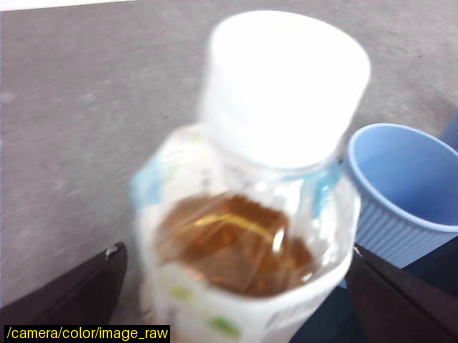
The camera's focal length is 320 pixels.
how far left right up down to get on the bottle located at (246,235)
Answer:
right by 2 millimeters; up by 29 millimeters
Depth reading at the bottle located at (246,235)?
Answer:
79 millimeters
